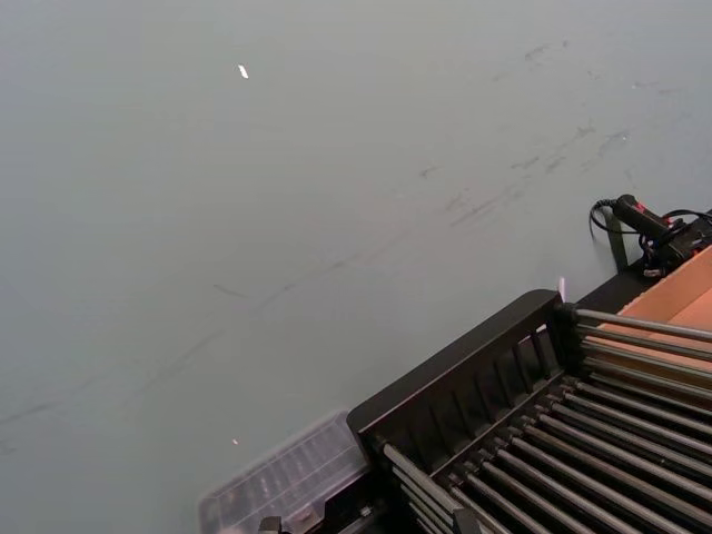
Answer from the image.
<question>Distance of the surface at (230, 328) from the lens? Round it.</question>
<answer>Approximately 40 centimetres.</answer>
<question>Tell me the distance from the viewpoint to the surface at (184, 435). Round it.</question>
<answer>Approximately 41 centimetres.</answer>
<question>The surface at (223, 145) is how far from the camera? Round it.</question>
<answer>Approximately 35 centimetres.</answer>
